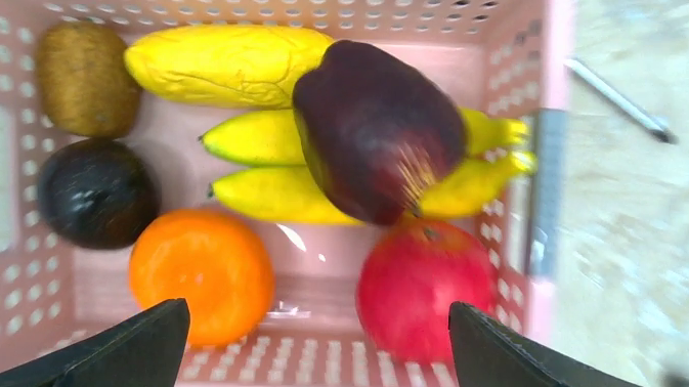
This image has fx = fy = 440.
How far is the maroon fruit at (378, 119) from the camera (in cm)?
18.8
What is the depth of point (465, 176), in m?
0.23
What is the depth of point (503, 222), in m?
0.24
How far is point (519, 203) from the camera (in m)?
0.22
